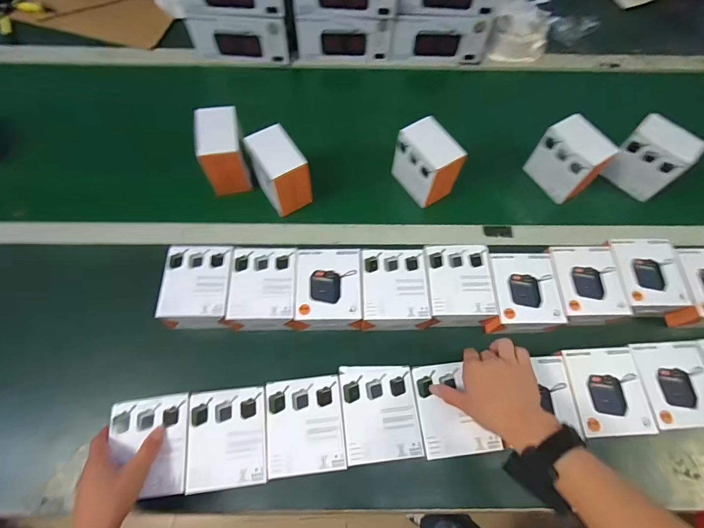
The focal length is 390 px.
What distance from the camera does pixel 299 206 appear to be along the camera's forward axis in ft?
2.231

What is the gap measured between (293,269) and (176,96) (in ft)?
1.960

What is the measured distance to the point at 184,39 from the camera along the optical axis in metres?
0.847

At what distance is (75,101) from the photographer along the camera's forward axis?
76.5 centimetres

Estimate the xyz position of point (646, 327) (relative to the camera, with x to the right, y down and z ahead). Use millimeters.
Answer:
(472, 102, 629)

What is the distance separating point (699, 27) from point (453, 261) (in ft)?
3.046

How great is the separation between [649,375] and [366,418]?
38.4 centimetres

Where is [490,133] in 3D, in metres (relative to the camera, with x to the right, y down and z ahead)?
(0.300, -0.282, 0.849)

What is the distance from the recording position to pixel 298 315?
561 mm

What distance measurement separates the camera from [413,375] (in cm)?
52.8

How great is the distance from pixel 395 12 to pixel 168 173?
616 mm

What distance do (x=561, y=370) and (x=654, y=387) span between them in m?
0.122

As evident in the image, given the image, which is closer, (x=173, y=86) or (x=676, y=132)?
(x=676, y=132)

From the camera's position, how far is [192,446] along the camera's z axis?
0.488m

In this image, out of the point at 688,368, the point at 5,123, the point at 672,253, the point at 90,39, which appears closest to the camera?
the point at 688,368

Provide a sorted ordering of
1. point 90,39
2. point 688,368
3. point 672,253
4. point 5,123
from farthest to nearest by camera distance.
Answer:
1. point 90,39
2. point 5,123
3. point 672,253
4. point 688,368

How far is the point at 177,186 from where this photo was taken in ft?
3.180

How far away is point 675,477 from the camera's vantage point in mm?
535

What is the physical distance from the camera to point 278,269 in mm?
587

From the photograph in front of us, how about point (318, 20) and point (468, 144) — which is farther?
point (468, 144)

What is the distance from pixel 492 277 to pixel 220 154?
454mm

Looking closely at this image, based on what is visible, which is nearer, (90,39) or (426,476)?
(426,476)

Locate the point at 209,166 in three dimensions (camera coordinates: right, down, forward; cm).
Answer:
(-22.3, -15.3, 61.5)
